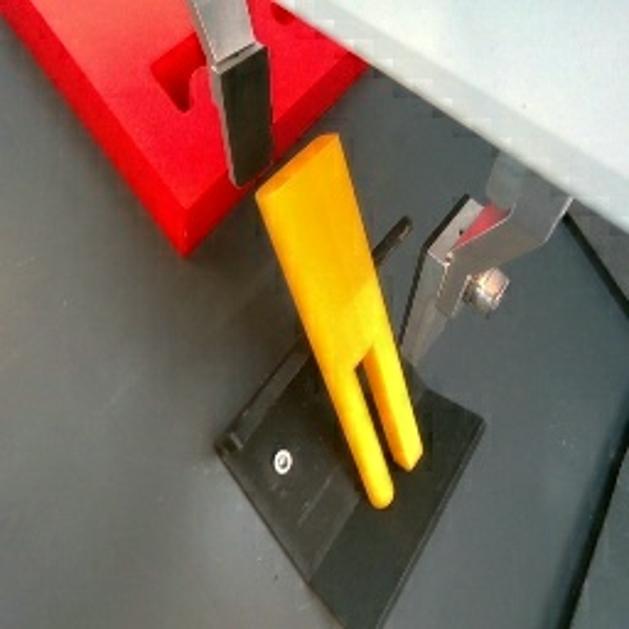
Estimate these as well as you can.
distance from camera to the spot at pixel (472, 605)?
about 24 centimetres
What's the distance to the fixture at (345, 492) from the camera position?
about 22 centimetres
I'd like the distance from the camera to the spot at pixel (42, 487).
about 18 centimetres
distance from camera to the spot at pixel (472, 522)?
about 25 centimetres
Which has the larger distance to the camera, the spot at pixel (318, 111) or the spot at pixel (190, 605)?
the spot at pixel (318, 111)
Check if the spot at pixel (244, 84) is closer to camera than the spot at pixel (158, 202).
yes
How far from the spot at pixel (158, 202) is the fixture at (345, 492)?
about 16 centimetres
